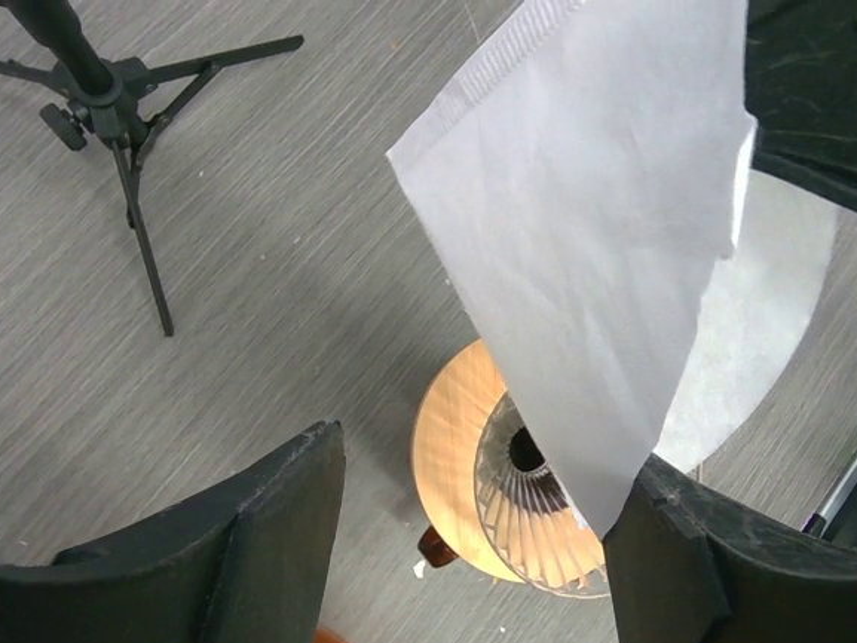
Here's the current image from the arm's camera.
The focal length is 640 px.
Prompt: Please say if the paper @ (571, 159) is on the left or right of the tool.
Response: Right

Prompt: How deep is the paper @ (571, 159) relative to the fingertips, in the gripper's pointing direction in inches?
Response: About 0.5 in

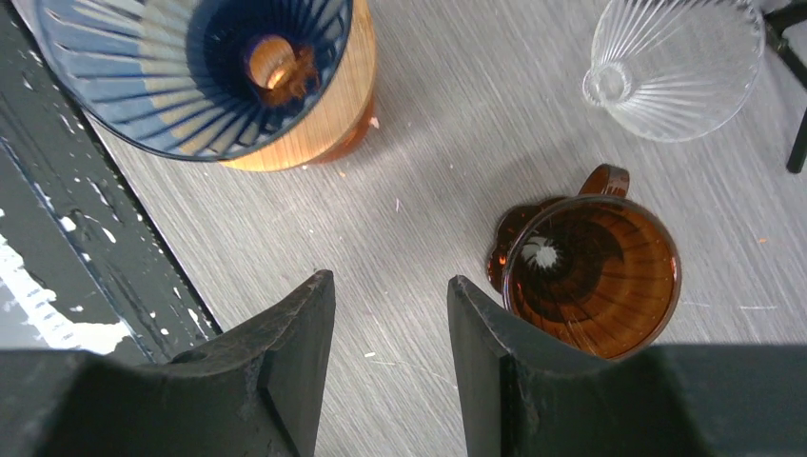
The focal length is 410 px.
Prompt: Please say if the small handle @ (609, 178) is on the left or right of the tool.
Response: Right

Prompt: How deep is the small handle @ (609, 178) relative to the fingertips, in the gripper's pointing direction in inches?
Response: About 4.0 in

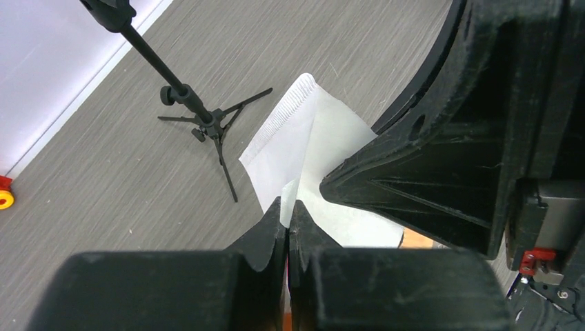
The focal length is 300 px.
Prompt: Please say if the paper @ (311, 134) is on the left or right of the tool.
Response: Right

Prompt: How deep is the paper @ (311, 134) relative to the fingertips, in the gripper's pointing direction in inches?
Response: About 0.6 in

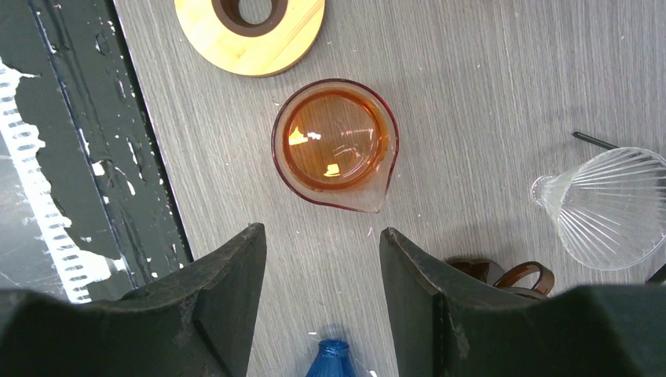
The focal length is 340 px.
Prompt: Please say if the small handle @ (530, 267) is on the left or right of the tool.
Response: Right

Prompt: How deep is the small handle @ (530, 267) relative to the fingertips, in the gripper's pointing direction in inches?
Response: About 2.1 in

